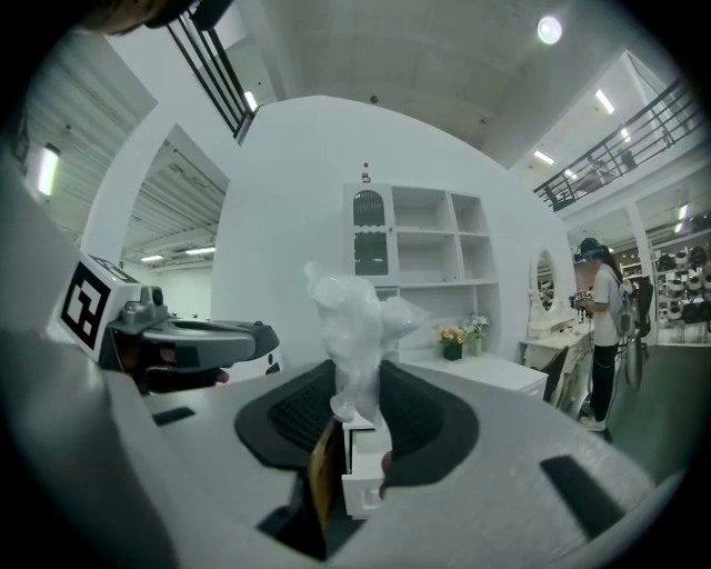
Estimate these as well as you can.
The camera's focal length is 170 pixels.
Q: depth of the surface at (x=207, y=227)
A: approximately 225.3 centimeters
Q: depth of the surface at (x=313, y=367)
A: approximately 9.5 centimeters
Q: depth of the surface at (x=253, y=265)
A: approximately 117.7 centimeters
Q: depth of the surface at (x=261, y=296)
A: approximately 114.5 centimeters
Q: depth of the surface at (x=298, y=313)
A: approximately 113.3 centimeters
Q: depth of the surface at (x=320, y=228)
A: approximately 122.0 centimeters
